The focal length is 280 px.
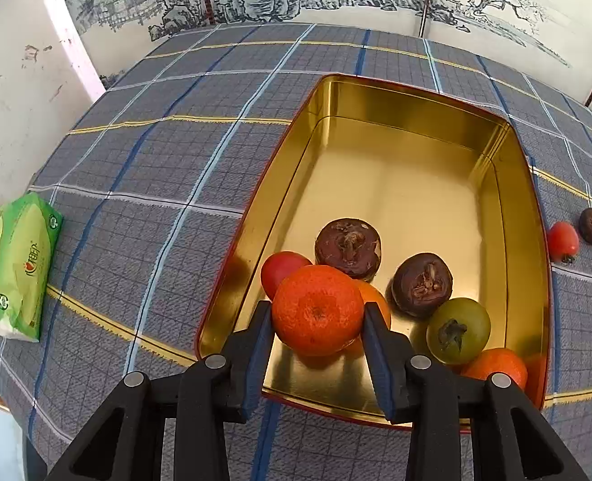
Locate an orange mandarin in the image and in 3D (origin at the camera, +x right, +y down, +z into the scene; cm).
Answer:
(315,315), at (0.8, 3.0, 10.8)

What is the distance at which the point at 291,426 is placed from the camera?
13.3cm

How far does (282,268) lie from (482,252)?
14.7 cm

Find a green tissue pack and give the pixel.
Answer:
[16, 265]

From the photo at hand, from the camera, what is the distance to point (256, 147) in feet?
0.774

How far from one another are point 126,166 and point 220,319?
0.700 ft

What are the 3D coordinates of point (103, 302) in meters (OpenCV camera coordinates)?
(-0.151, 0.048, 0.175)

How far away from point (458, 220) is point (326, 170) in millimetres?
112

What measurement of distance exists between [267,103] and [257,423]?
11.19 inches

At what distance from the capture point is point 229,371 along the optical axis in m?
0.075

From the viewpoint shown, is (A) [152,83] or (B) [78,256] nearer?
(B) [78,256]

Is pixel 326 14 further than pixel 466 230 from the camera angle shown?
Yes

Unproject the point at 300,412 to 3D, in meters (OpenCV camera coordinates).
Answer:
(0.001, 0.098, 0.137)

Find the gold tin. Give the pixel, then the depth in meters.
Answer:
(270, 184), 0.164 meters

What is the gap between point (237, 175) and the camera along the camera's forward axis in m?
0.222

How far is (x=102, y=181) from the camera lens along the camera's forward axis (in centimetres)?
23.8

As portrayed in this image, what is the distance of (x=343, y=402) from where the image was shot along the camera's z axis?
0.448ft

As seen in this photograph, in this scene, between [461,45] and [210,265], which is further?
[461,45]

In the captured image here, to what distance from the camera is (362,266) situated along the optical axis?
0.496ft

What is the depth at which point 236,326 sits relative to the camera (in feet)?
0.518
